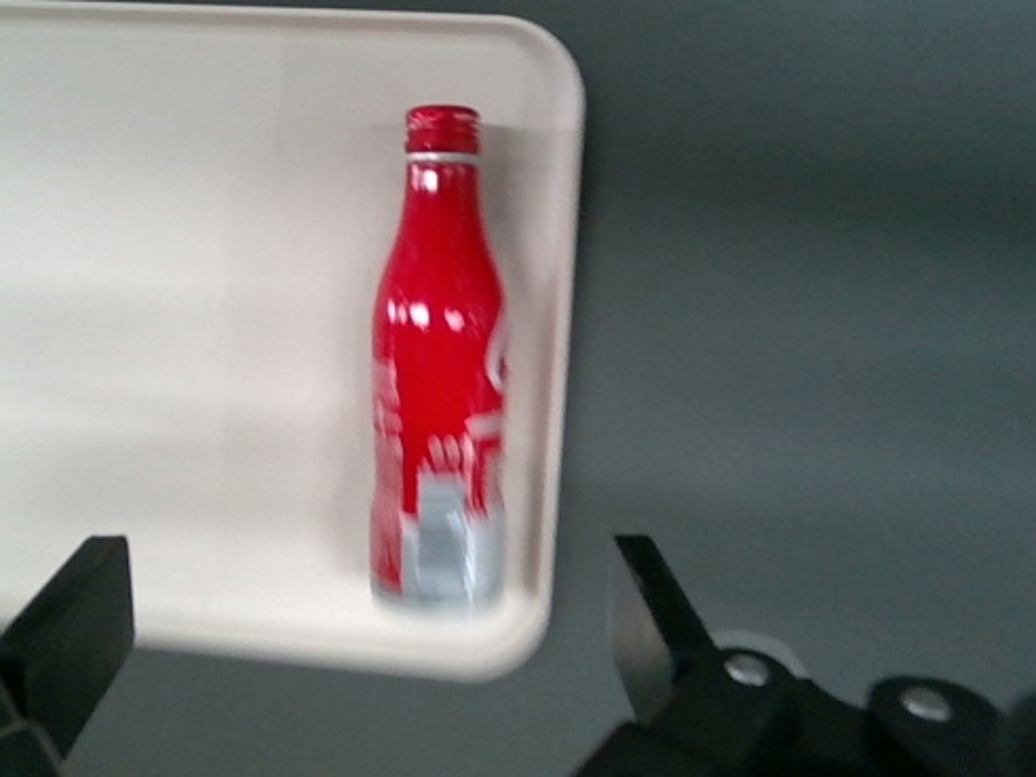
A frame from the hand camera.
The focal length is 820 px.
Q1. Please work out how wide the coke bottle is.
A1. About 0.051 m

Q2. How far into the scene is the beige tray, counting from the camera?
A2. About 0.360 m

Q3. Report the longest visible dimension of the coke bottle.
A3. About 0.198 m

